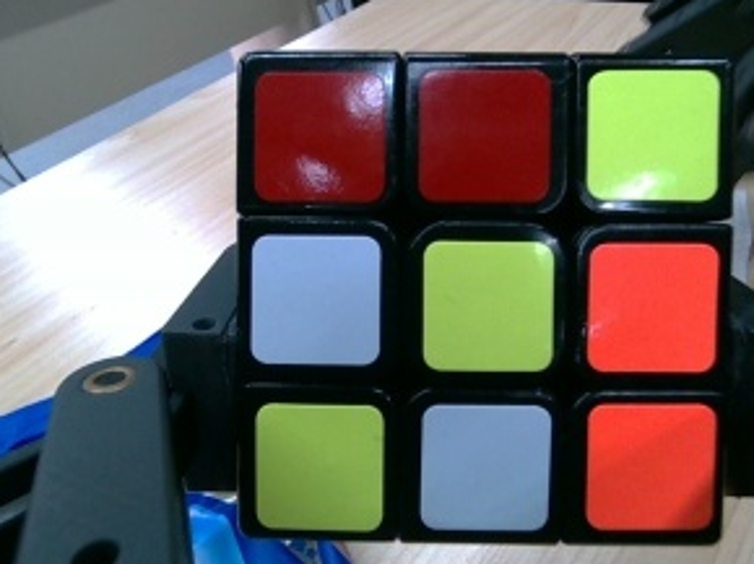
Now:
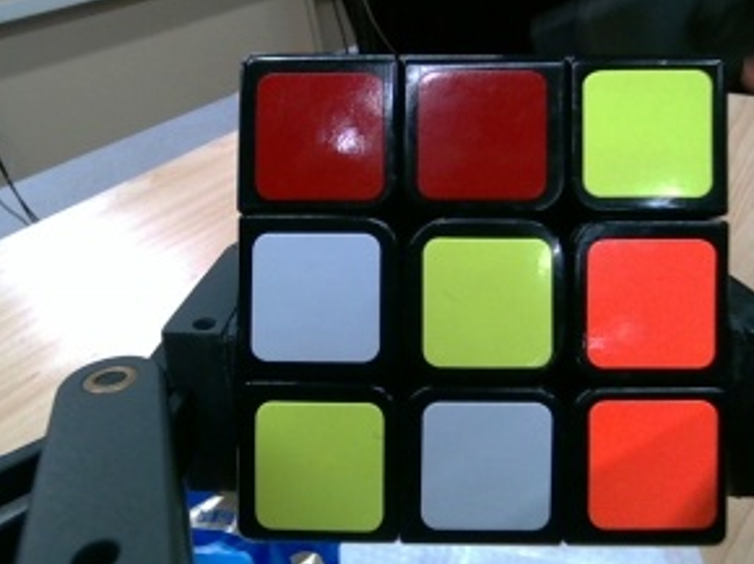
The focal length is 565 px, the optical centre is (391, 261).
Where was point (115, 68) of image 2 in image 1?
[101, 30]
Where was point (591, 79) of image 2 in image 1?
moved
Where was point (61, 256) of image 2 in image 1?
[41, 217]
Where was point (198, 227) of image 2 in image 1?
[182, 180]
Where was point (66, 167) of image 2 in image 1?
[60, 136]
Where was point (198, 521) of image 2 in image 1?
hidden
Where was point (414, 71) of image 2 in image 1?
moved
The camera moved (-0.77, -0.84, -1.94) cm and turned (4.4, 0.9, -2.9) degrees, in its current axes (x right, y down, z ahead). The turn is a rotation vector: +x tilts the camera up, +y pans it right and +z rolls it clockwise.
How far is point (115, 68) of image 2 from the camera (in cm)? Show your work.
Match in image 1: (101, 30)
Lens distortion: small
With the camera's turn undone = (101, 30) rotated by (-4.4, -0.9, 2.9) degrees = (109, 63)
Parallax in x = 109 - 115 = -6 px, too small to triangulate
Estimated depth ≈ 150.3 cm
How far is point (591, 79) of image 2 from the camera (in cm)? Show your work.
Match in image 1: it moved, so can't triangulate
Estimated depth ≈ 6.9 cm
